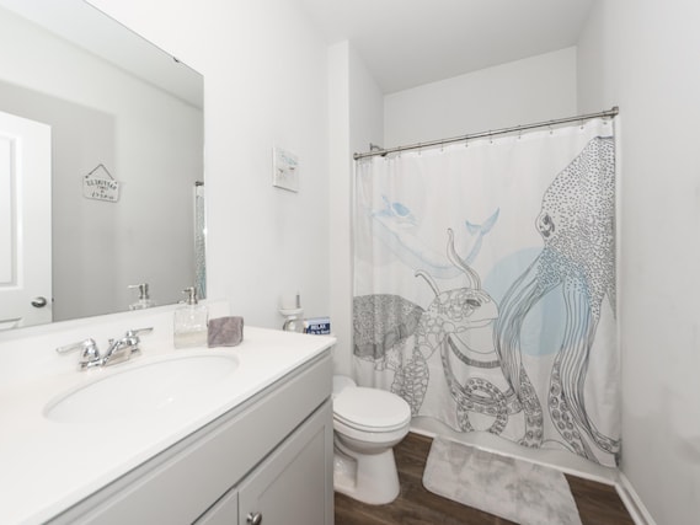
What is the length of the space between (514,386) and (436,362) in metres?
0.42

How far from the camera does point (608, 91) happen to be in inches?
60.5

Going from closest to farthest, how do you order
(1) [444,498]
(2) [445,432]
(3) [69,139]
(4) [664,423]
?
(3) [69,139], (4) [664,423], (1) [444,498], (2) [445,432]

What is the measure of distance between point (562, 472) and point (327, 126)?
2.38m

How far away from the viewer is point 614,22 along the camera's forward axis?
146 cm

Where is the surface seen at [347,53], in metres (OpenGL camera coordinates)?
(-0.02, 1.38, -1.95)

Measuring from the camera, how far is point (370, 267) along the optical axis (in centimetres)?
195

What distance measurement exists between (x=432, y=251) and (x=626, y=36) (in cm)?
127

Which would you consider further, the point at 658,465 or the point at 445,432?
the point at 445,432

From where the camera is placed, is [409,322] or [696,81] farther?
[409,322]

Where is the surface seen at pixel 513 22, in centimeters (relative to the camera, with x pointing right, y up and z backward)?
(101, 148, -184)

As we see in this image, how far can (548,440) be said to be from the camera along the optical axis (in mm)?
1563

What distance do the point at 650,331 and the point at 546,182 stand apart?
0.79 m

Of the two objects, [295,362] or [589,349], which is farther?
[589,349]

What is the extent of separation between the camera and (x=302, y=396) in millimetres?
850

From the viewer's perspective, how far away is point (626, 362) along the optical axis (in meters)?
1.39

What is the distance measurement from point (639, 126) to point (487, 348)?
120 centimetres

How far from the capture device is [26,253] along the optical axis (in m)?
0.72

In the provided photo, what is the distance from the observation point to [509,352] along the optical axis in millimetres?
1625

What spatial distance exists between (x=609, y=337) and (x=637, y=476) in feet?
1.89

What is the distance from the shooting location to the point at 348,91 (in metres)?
1.96

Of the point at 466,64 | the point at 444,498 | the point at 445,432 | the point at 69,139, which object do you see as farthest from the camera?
the point at 466,64

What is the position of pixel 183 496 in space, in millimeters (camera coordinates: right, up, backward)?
(-289, -406, -506)
